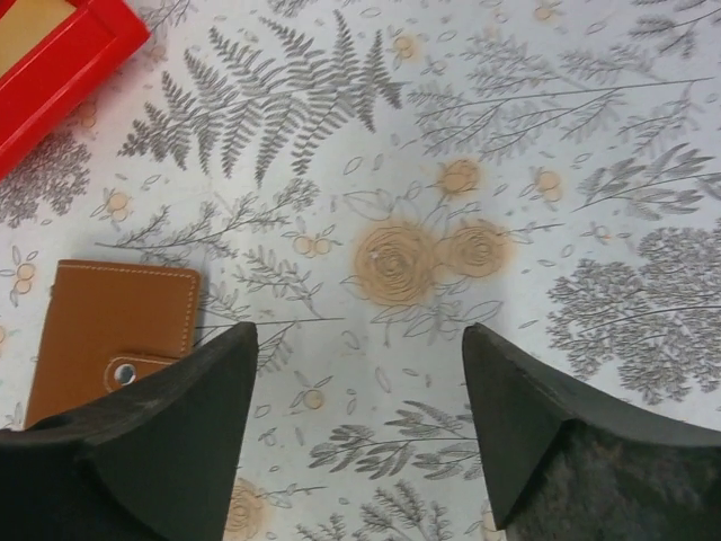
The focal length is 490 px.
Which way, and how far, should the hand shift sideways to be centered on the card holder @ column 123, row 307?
Best guess: 11.3 centimeters left.
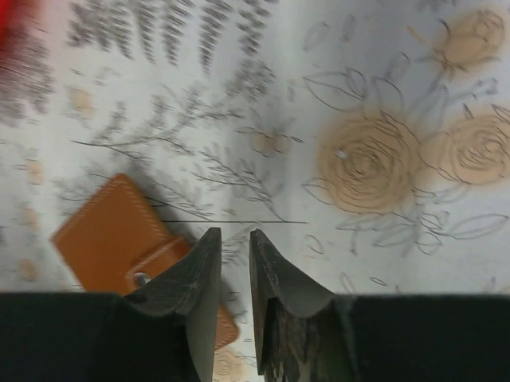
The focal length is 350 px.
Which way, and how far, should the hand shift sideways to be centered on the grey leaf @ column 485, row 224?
Best guess: 9.9 centimeters right.
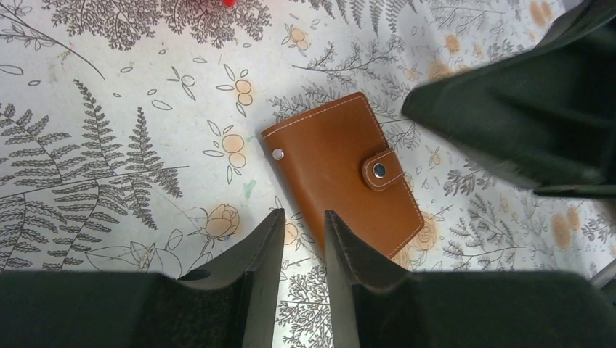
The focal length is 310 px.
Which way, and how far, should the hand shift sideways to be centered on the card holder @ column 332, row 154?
Best guess: 1.6 centimeters right.
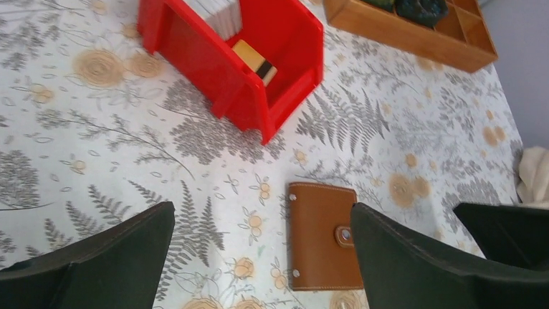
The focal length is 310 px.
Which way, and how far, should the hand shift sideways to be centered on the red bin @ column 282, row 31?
Best guess: 1.7 centimeters right.
